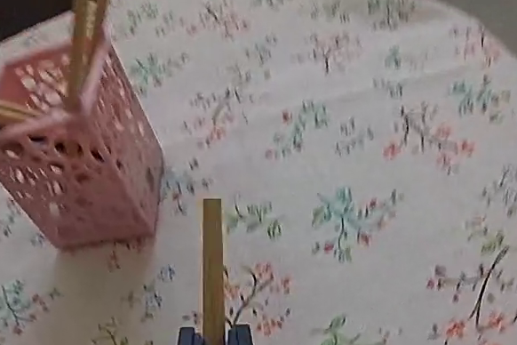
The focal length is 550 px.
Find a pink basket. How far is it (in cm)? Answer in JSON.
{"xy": [83, 172], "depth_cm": 27.6}
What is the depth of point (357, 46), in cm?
38.6
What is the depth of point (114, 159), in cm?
27.8
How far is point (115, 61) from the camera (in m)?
0.291
